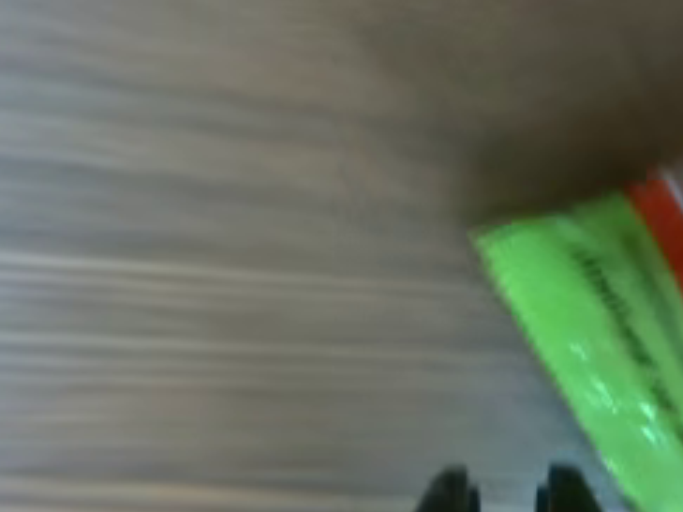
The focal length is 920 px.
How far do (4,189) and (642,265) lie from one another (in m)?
0.100

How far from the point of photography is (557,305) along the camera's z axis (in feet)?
0.524

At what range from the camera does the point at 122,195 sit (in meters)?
0.147

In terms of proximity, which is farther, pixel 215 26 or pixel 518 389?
pixel 518 389

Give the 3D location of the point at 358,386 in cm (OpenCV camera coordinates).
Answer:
(0.4, 2.3, 16.5)

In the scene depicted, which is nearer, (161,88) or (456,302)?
(161,88)

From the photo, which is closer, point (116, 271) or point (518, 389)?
point (116, 271)

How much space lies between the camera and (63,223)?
146mm

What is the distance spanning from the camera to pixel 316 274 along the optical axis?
6.16 inches

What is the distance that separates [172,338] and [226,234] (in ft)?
0.063

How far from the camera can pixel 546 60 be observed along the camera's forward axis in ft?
0.497

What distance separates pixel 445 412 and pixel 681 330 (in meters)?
0.046

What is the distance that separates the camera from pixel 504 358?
0.554 ft

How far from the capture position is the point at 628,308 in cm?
15.4

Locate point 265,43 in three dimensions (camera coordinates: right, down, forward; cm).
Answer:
(-1.1, -3.3, 14.3)

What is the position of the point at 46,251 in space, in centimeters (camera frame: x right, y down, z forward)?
(-4.3, -0.1, 14.7)

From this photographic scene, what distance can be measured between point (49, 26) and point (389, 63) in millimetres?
49

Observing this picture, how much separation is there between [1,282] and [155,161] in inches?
1.12

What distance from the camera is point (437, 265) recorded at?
16.0 cm

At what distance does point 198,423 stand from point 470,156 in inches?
2.51

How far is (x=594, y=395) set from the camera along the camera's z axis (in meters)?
0.166
